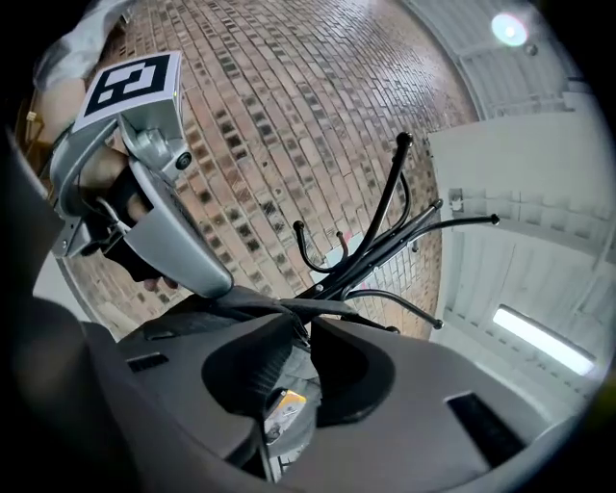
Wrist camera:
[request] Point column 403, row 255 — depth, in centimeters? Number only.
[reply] 80.2
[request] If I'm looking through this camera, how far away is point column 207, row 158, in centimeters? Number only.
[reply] 41.2
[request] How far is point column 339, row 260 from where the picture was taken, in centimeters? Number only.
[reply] 65.8
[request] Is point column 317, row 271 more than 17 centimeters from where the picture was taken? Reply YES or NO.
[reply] YES
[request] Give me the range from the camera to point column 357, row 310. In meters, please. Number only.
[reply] 0.787
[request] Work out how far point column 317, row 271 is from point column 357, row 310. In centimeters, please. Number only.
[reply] 69.5
